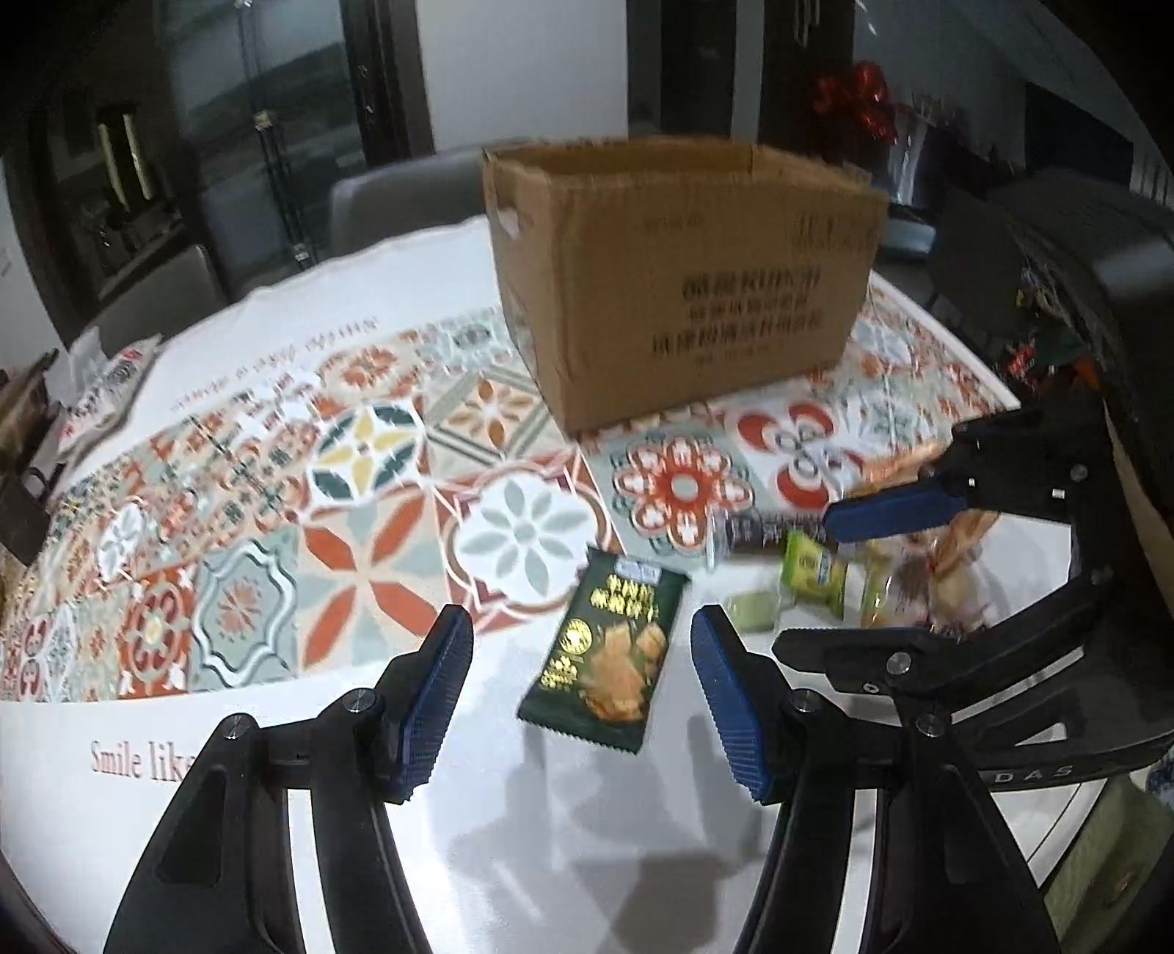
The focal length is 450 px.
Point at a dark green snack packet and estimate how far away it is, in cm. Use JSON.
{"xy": [604, 654], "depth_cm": 18.3}
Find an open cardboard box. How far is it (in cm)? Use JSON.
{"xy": [683, 279], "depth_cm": 20.2}
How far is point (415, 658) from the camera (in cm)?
9.0
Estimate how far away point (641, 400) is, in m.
0.263
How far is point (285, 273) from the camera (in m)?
1.155
